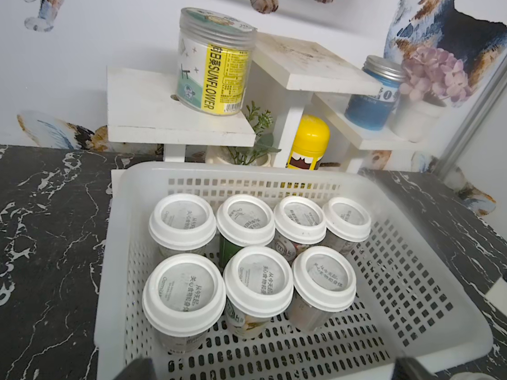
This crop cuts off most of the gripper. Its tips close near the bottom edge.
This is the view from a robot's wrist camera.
Give the horizontal offset in the image from the fingertips to the basket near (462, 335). [mm] Use signs: + is right. 187
gripper pushed 80 millimeters where it points... still short of the basket? yes
